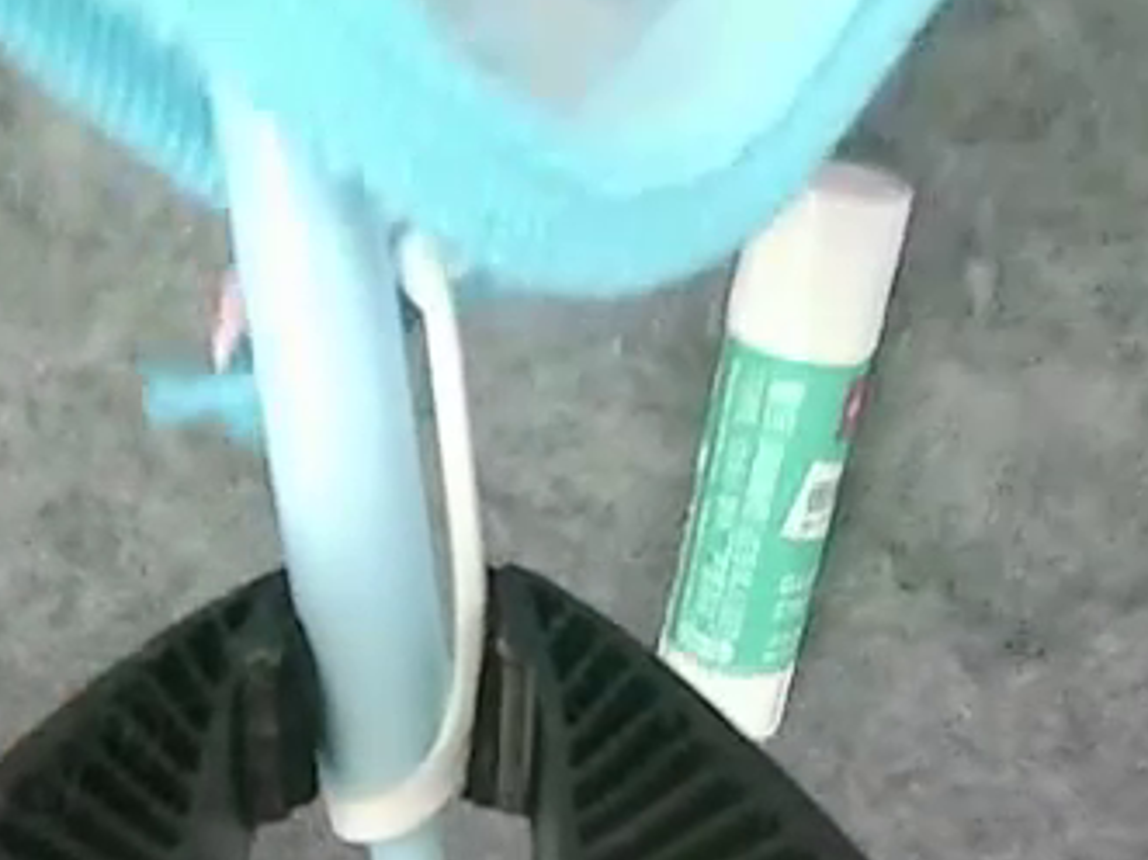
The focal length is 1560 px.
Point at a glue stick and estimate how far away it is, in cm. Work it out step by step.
Position in the image: (809, 289)
Endpoints: (706, 425), (843, 460)
Apparent size = √((843 - 706)² + (460 - 425)²) = 141 px
Physical size ≈ 1.9 cm
Distance from the camera = focal length · physical size / apparent size = 1560 · 1.9 / 141 = 21.0 cm
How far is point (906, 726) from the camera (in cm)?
24.5
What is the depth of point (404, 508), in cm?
12.1
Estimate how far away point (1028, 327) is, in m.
0.22
